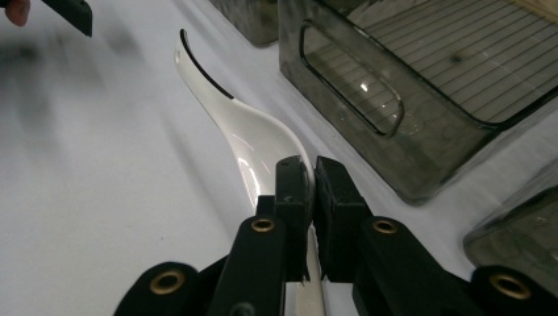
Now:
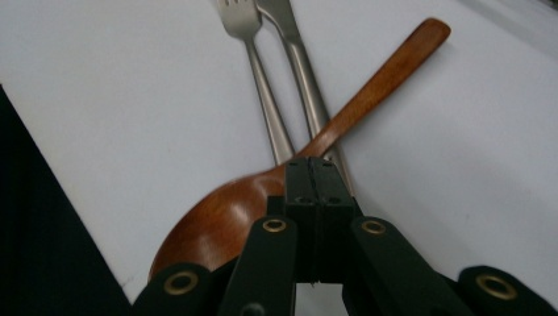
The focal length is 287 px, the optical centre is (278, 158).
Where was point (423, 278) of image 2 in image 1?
on the gripper
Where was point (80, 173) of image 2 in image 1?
out of view
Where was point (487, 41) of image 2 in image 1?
out of view
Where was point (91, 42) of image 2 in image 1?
out of view
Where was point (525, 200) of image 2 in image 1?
out of view
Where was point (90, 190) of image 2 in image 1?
out of view
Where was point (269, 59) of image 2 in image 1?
out of view
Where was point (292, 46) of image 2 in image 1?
out of view
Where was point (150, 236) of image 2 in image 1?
out of view
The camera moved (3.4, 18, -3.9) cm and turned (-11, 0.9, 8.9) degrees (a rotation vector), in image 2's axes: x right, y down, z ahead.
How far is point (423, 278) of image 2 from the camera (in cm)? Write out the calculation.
Same point in image 1: it moves with the camera, so can't triangulate
Depth by eye: about 5.2 cm
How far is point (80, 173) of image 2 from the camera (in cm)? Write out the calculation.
Same point in image 1: out of view, so can't triangulate
Depth by eye: about 14.3 cm
